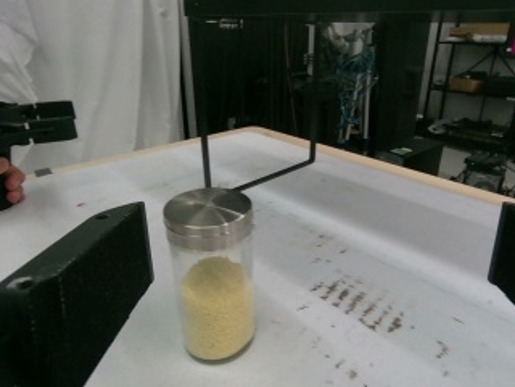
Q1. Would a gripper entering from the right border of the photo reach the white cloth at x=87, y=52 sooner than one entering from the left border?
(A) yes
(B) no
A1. B

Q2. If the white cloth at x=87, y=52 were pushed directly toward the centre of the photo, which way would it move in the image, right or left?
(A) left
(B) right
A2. B

